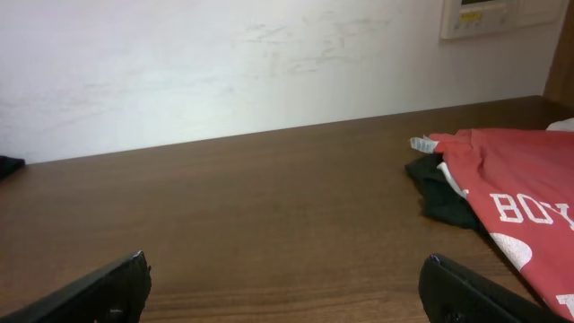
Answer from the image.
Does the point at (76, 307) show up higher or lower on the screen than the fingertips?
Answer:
Lower
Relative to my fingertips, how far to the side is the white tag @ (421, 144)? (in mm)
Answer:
214 to the right
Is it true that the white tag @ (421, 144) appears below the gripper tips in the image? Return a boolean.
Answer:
False
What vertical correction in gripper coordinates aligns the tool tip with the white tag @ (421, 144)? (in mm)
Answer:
95 down
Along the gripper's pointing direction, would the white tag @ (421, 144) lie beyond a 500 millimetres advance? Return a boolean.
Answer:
False
